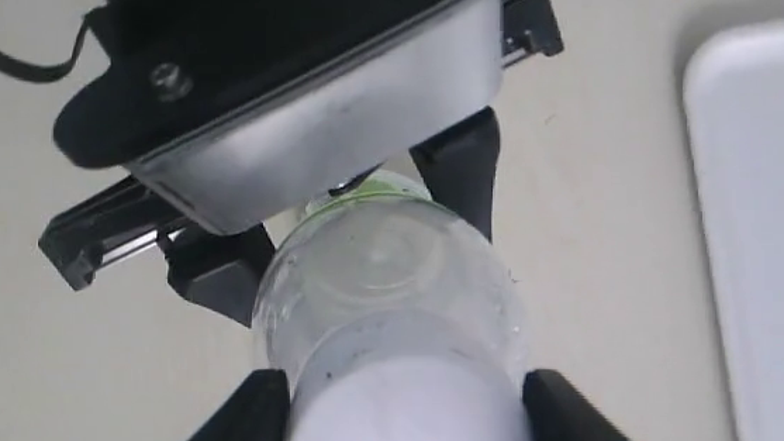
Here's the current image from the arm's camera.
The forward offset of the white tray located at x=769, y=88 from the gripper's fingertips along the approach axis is 0.264 meters.
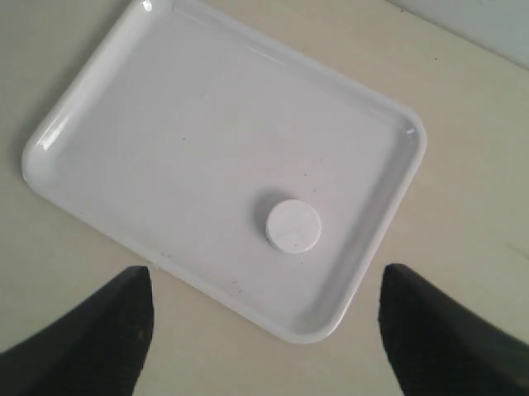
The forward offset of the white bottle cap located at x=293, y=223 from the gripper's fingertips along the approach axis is 0.165 meters.
